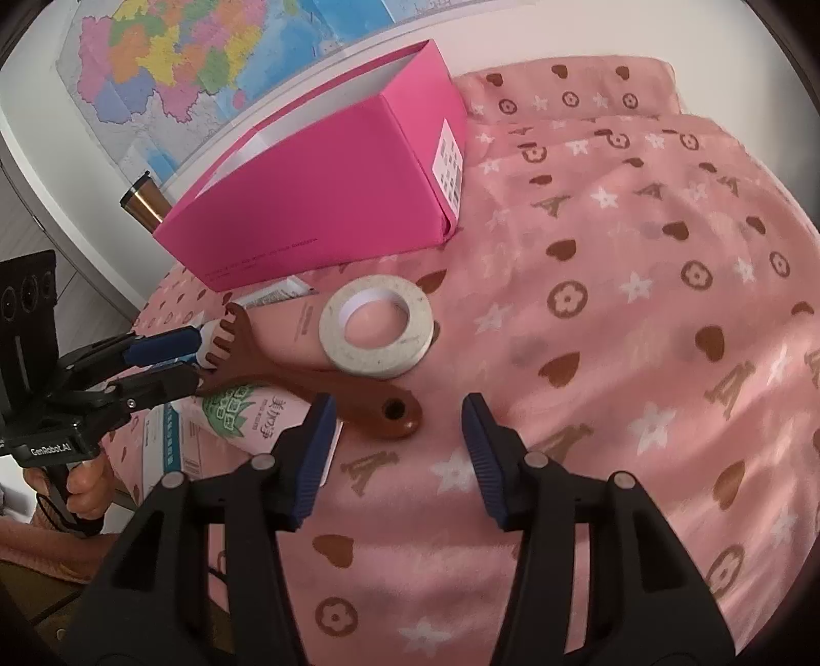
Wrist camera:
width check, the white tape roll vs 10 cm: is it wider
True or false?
false
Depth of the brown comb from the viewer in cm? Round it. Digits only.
13
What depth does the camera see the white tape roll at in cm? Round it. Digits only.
15
